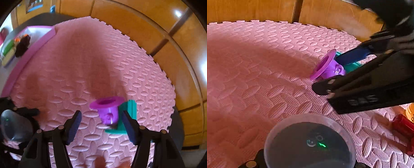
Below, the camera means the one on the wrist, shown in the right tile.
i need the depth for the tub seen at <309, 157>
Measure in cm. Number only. 6.5
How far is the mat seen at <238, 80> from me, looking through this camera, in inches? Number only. 6.6
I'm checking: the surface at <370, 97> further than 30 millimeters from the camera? Yes.
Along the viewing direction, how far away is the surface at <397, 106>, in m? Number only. 0.219
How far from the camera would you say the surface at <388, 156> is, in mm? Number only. 133
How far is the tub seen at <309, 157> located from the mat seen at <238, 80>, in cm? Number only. 14.7
